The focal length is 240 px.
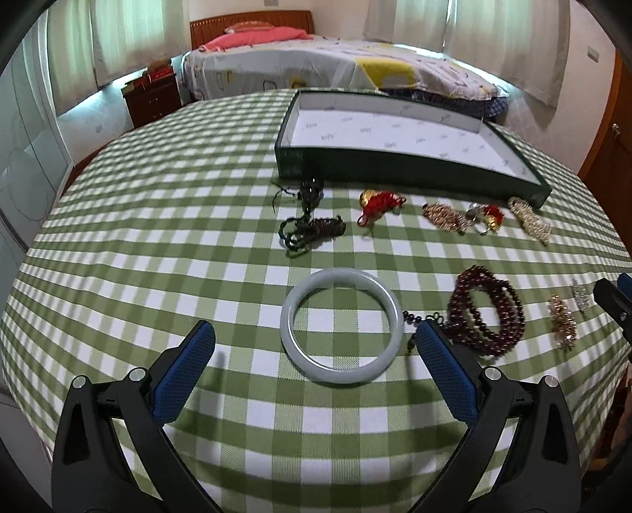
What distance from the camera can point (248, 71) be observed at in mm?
767

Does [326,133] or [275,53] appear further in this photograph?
[275,53]

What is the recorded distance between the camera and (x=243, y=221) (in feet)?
0.609

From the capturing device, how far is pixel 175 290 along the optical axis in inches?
5.77

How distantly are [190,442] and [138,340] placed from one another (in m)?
0.075

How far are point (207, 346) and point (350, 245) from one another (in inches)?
4.54

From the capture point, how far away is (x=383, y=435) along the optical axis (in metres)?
0.096

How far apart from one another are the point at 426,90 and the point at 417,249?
2.444ft

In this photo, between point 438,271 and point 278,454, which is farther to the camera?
point 438,271

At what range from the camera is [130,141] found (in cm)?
33.1

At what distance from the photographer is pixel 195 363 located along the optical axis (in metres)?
0.088

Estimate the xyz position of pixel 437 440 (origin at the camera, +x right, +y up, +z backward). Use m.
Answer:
(0.065, -0.100, -0.090)

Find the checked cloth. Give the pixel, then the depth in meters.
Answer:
[158,244], 0.172 meters

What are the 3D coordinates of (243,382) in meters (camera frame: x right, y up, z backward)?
(-0.039, -0.068, -0.113)

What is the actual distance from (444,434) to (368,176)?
20.8cm

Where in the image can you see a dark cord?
(309,228)

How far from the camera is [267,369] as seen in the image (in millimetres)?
119

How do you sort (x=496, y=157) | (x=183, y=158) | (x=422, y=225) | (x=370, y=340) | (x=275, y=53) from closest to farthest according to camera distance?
(x=370, y=340) → (x=422, y=225) → (x=183, y=158) → (x=496, y=157) → (x=275, y=53)

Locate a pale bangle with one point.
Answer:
(342, 326)

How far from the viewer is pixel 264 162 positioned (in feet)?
0.789
